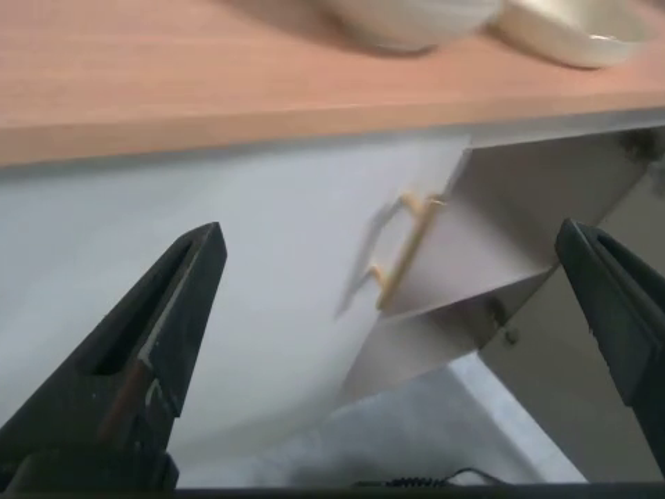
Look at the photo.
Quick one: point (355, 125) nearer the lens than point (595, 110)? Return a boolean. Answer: true
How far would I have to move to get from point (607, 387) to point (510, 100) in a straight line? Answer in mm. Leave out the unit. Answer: 639
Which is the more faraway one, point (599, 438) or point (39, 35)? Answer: point (599, 438)
